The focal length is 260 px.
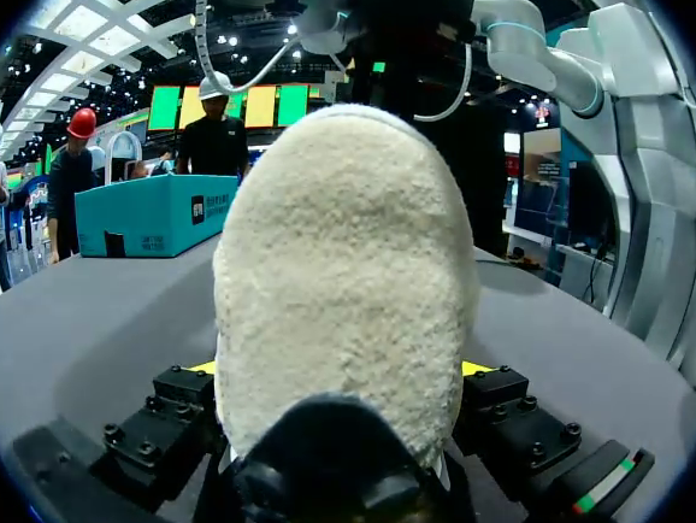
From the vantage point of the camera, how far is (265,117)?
4611 millimetres

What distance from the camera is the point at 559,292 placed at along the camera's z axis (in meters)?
0.280

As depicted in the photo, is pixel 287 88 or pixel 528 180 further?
pixel 287 88

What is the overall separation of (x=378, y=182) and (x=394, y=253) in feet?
0.052

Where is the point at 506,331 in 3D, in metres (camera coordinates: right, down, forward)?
(0.142, 0.063, 0.190)

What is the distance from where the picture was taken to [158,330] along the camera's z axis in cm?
16.5

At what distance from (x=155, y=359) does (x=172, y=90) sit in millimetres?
6311

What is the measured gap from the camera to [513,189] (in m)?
3.898

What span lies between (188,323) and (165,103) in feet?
20.367

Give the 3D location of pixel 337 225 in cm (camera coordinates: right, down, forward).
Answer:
(-0.2, -0.7, 5.3)

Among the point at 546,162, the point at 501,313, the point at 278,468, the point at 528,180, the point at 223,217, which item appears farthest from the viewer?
the point at 528,180

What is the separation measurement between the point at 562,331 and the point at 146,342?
0.374 m

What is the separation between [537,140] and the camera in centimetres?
305.8

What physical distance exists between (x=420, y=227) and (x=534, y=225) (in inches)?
185.06

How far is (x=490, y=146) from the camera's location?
2084 mm

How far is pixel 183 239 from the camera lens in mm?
388

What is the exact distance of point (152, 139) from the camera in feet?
12.401

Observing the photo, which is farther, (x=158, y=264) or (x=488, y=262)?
(x=488, y=262)

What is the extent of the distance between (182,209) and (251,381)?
0.443 meters

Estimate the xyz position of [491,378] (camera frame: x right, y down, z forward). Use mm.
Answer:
(46, 38, 66)

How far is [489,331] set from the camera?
0.193 meters

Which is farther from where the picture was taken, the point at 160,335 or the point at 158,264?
the point at 158,264

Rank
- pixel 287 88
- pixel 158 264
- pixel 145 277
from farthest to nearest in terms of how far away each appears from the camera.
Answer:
pixel 287 88 > pixel 158 264 > pixel 145 277
